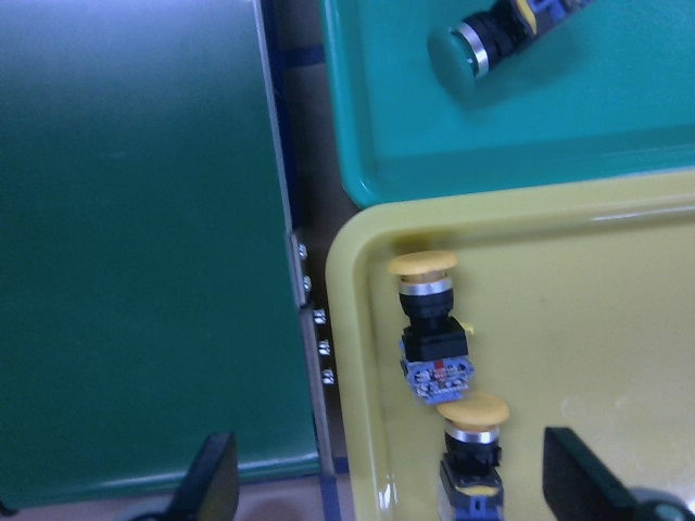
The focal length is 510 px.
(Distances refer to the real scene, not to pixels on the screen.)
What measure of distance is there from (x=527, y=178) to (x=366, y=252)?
9.7 centimetres

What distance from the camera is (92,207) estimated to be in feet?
0.719

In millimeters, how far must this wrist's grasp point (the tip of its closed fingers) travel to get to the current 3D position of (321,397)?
74

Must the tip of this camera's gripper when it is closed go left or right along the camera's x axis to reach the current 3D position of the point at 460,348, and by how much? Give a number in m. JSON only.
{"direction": "right", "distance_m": 0.047}

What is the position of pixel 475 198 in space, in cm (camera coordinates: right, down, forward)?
(6.6, -3.3, 26.4)

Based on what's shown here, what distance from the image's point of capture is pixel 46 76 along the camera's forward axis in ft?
0.700

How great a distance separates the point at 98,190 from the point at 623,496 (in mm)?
217

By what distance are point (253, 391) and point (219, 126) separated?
0.387ft

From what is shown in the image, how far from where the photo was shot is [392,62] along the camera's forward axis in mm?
282

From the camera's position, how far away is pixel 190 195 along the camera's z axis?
0.220 meters

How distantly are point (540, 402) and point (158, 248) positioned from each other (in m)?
0.234

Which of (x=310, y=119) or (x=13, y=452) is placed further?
(x=310, y=119)

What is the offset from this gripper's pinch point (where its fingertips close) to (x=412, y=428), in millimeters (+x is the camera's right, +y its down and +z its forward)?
(26, 44, 146)

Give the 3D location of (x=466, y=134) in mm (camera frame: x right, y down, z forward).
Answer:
(66, -72, 287)

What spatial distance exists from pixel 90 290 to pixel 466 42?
8.39 inches

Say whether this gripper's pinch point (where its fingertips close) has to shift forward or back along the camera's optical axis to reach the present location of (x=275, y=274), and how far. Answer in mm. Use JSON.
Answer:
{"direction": "forward", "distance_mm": 63}

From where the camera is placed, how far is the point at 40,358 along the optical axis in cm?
22.4

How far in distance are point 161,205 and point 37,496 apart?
14.7 cm

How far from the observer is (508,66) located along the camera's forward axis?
0.930ft

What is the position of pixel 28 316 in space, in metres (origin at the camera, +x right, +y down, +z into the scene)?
(-0.142, 0.025, 0.222)

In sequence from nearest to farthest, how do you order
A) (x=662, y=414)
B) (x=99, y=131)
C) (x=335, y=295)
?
(x=99, y=131), (x=335, y=295), (x=662, y=414)

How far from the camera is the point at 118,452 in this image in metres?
0.229

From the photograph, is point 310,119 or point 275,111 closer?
point 275,111

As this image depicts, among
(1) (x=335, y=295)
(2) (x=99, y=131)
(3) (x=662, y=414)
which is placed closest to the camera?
(2) (x=99, y=131)

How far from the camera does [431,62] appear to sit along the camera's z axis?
28.3 cm

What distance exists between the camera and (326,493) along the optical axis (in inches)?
12.16

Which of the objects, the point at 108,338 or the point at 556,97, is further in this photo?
the point at 556,97
